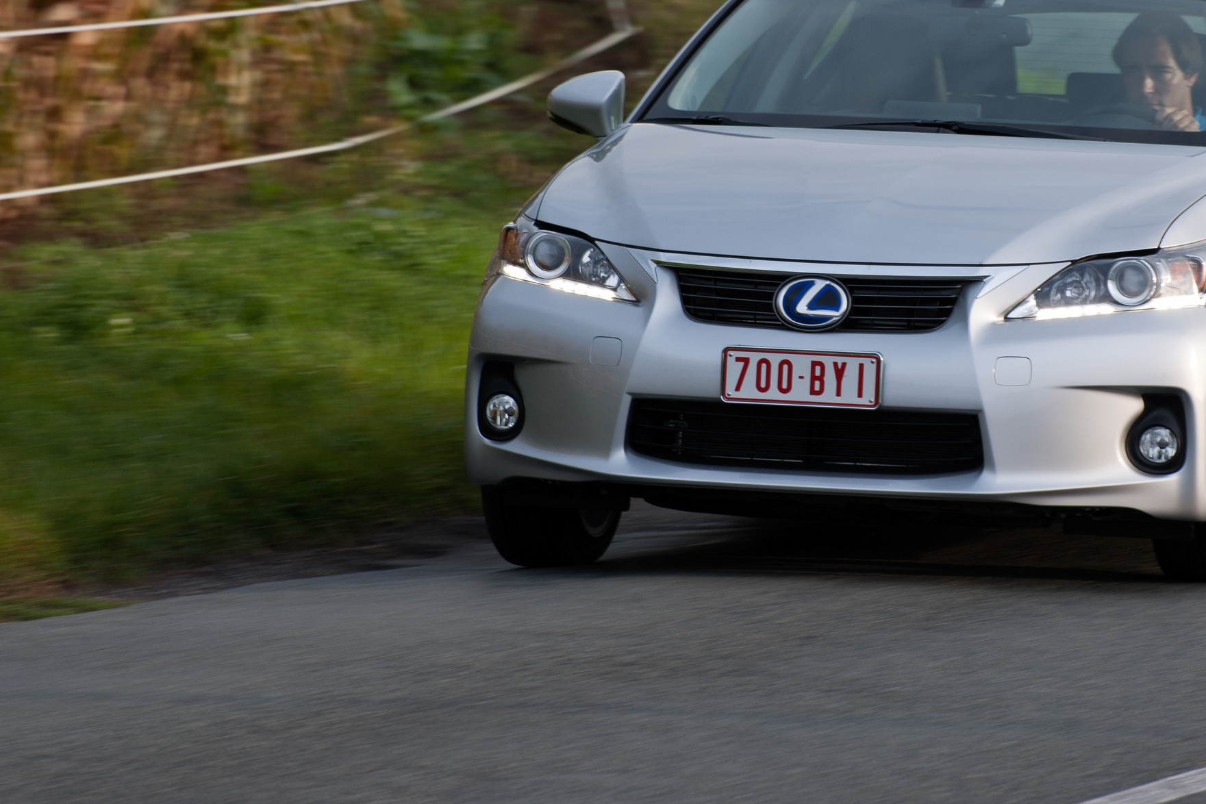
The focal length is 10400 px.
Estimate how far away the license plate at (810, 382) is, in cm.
2246.4
